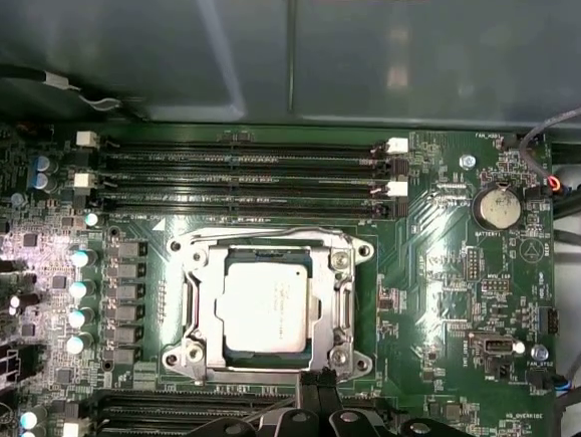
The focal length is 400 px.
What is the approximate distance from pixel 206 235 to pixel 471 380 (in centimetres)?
14.9

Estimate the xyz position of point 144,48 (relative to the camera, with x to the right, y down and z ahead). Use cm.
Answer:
(-5.1, -6.0, 13.9)

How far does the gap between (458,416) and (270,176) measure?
0.489 ft

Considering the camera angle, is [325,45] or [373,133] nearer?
[325,45]

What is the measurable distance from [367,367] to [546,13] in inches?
6.22

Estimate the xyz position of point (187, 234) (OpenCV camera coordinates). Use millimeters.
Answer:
(-52, 8, 198)

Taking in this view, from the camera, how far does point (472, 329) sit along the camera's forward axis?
0.646 feet

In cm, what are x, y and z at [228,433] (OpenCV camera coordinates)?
(-1.6, 5.5, 10.1)

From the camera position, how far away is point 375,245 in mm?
199

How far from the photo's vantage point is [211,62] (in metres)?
0.144

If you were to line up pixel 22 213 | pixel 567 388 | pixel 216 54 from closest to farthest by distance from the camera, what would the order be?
1. pixel 216 54
2. pixel 567 388
3. pixel 22 213

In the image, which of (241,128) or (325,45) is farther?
(241,128)

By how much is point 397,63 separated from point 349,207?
3.02 inches

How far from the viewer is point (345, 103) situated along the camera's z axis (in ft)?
0.587

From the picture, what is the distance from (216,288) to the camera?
0.625 ft

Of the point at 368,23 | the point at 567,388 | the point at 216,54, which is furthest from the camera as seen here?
the point at 567,388

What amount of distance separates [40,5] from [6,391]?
6.98 inches

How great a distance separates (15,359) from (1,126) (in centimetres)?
11.8

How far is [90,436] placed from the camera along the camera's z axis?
0.180 meters

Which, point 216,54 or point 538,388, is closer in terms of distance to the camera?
point 216,54

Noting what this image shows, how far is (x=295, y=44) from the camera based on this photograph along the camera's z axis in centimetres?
12.8

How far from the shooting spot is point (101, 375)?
0.194m

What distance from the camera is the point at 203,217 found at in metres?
0.199
